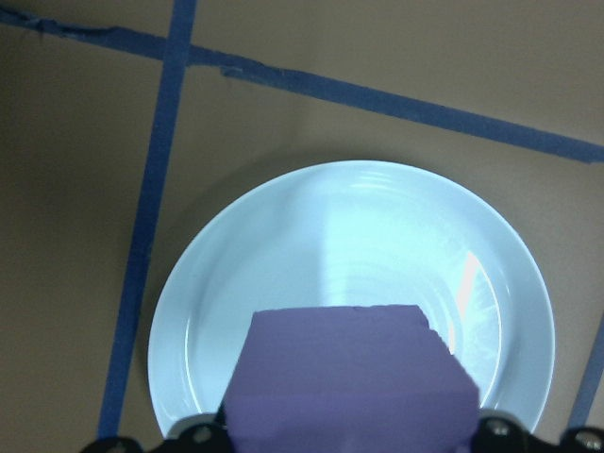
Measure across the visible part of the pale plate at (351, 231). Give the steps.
Physical size: about 19.2 cm
Edge pixels: (159, 299), (546, 294)
Size in the image = sqrt((546 - 159)^2 + (299 - 294)^2) = 387 px
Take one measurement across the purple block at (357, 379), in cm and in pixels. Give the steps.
Physical size: about 6.1 cm
Edge pixels: (231, 379), (470, 379)
Size in the image = 470 - 231 = 239 px
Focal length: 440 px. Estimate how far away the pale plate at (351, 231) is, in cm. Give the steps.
Distance from the camera = focal length * physical size / size in the image = 440 * 19.2 / 387 = 21.8 cm
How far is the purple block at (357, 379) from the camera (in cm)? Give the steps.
Distance from the camera = focal length * physical size / size in the image = 440 * 6.1 / 239 = 11.2 cm
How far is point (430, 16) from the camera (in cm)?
21.0
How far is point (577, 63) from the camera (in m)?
0.218
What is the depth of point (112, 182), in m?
0.210
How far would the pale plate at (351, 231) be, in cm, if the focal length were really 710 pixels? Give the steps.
Distance from the camera = focal length * physical size / size in the image = 710 * 19.2 / 387 = 35.2 cm
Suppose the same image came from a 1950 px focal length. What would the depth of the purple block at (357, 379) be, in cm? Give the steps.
Distance from the camera = focal length * physical size / size in the image = 1950 * 6.1 / 239 = 49.8 cm
